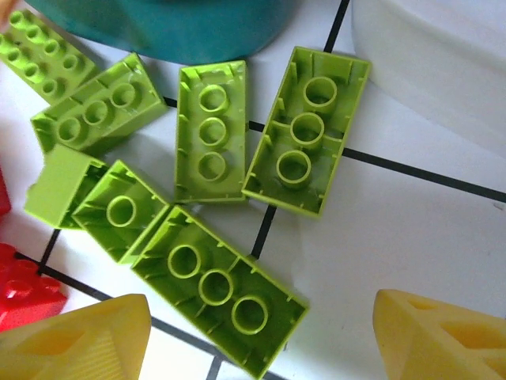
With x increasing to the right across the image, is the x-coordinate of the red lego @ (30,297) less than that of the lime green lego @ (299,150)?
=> yes
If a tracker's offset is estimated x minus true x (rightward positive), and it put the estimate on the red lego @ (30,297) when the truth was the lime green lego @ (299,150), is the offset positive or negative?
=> negative
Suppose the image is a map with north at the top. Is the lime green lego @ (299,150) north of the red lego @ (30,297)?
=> yes
